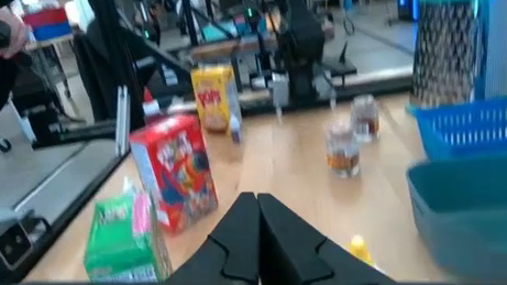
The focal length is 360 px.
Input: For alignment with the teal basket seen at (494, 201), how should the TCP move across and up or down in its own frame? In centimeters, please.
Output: Right 24.5 cm / down 11.0 cm
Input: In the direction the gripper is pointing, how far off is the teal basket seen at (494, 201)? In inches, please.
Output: About 8.0 in
